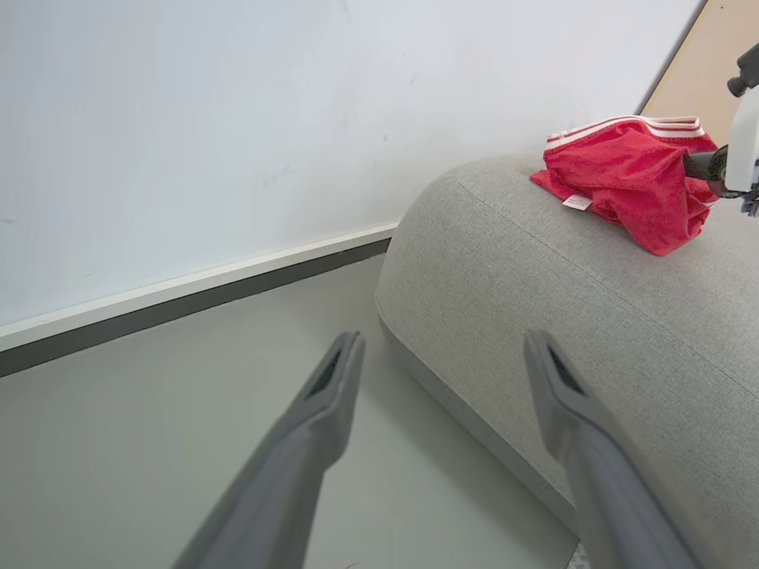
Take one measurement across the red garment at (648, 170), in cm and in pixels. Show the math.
True size: about 15.3 cm
Endpoints: (577, 128), (709, 206)
Size in pixels = sqrt((709 - 577)^2 + (206 - 128)^2) = 153 px
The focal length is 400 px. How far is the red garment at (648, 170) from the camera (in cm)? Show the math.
Distance from the camera = focal length * true size / size in pixels = 400 * 15.3 / 153 = 40.0 cm
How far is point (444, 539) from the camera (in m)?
0.475
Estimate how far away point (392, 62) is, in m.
0.570
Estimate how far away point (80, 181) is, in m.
0.384
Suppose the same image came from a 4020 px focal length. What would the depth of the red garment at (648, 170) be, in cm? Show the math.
Distance from the camera = focal length * true size / size in pixels = 4020 * 15.3 / 153 = 402.0 cm
